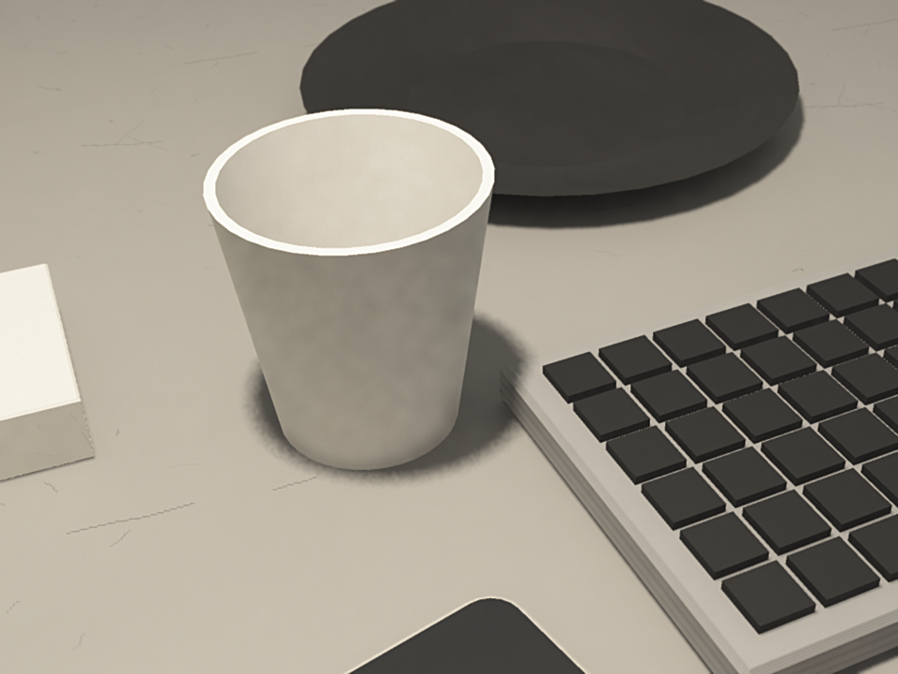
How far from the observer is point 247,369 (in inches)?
16.57

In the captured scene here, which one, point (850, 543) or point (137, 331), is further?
point (137, 331)

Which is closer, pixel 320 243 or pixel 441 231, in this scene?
pixel 441 231

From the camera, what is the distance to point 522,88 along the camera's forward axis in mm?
568

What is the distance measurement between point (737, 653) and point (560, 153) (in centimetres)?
26.1

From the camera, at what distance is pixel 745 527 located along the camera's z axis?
33.4 cm

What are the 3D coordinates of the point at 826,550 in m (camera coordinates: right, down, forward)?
(0.094, 0.053, 0.327)

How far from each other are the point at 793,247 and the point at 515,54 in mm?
184

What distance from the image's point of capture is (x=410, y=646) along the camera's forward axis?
31.8cm

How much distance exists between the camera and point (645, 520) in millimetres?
341

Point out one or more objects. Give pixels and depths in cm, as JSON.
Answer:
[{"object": "cup", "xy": [356, 310], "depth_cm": 33.6}]

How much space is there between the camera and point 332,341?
0.344 metres

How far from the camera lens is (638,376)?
0.386 meters

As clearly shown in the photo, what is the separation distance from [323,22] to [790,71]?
229 mm

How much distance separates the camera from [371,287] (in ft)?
1.087

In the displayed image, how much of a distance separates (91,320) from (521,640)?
20.4 centimetres

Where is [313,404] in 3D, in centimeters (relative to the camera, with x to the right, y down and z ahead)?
(-3.8, 1.9, 36.5)

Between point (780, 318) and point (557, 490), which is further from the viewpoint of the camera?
point (780, 318)
